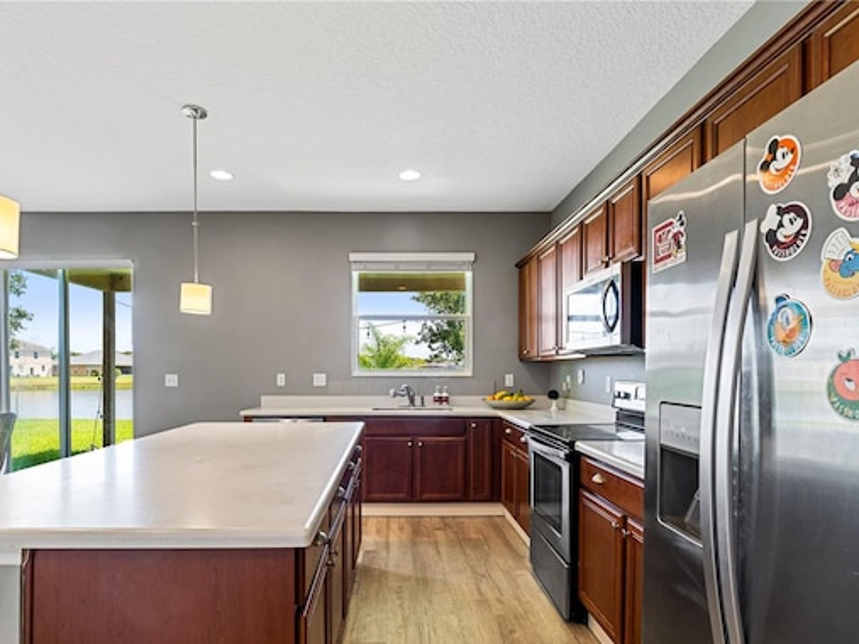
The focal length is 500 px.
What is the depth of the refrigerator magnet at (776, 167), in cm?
101.5
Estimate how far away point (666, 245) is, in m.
1.409
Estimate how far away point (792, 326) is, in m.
0.966
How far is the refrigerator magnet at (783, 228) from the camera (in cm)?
98.8
